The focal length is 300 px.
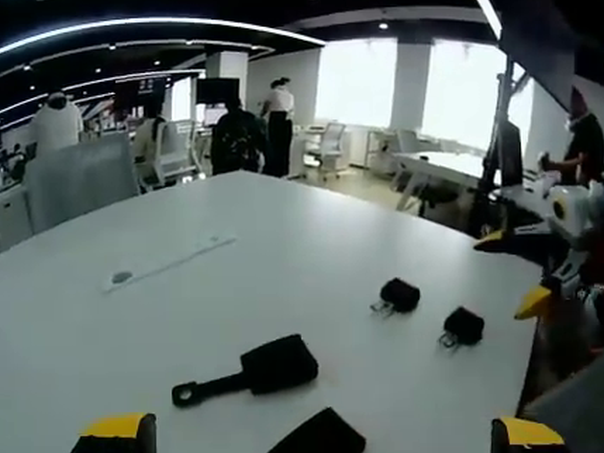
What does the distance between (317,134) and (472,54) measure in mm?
2506

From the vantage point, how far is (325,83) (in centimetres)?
470.3

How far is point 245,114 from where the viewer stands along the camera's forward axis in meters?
2.88

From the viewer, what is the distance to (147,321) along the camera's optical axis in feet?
1.21

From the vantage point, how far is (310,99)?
497.5 cm

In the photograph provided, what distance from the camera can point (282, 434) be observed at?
225mm

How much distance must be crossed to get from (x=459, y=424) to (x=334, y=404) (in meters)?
0.14

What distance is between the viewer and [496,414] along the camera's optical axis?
222 mm

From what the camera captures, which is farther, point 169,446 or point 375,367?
point 375,367

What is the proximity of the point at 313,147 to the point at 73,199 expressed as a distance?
360.6 cm

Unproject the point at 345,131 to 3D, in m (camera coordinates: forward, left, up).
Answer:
(4.386, -0.645, 1.477)

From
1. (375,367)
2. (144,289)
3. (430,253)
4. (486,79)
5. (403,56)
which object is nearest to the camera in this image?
(375,367)

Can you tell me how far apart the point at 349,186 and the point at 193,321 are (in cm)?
343.2

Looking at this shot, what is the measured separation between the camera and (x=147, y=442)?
2.70 inches

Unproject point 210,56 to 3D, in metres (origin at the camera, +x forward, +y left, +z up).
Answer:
(5.269, 1.903, 3.590)

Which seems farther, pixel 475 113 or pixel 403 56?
pixel 403 56

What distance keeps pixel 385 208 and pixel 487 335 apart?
531 mm

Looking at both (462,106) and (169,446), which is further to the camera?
(462,106)

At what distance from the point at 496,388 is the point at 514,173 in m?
0.74

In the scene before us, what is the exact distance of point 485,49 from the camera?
289.6cm

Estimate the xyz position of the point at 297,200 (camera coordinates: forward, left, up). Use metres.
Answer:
(0.878, 0.013, 0.077)

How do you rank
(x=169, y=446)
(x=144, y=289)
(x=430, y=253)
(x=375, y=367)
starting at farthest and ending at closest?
(x=430, y=253), (x=144, y=289), (x=375, y=367), (x=169, y=446)

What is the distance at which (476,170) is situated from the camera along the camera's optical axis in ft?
5.92
